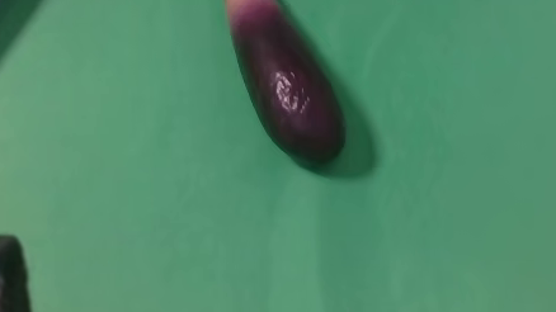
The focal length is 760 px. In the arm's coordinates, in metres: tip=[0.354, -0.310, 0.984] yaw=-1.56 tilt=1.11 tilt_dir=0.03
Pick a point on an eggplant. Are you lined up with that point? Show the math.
Eggplant: at (284, 71)
Where the gripper would land if lowered vertically: below the image
Gap right in the image ≈ -0.013 m
Gap up in the image ≈ 0.207 m
Image right, in the arm's axes = (cos(yaw), sin(yaw)) = (cos(-1.56), sin(-1.56)) = (0.011, -1.000)
Image up, in the arm's axes = (-sin(yaw), cos(yaw)) = (1.000, 0.011)
Move = gap right × image right + gap up × image up = -0.013 × (0.011, -1.000) + 0.207 × (1.000, 0.011) = (0.207, 0.015) m
Target = tip + move = (0.354, -0.310) + (0.207, 0.015) = (0.561, -0.295) m
Distance to move = √(0.207² + 0.015²) = 0.208 m
Lined up (within 0.02 m)? 0.208 ≥ 0.02, so no
